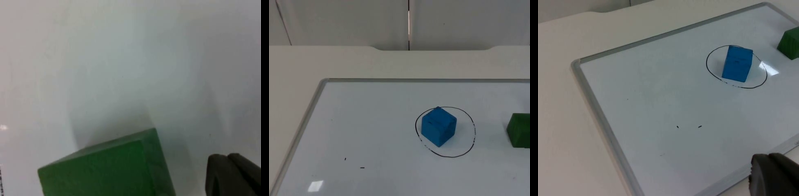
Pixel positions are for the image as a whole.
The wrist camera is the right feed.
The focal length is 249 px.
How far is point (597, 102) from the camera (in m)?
0.484
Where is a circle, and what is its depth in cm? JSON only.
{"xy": [713, 73], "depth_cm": 54.6}
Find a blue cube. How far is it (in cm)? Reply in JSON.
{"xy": [736, 63], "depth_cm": 49.4}
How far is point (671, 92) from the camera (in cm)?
50.7
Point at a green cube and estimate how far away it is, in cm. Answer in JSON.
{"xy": [790, 42], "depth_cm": 56.7}
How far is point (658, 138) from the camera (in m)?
0.436
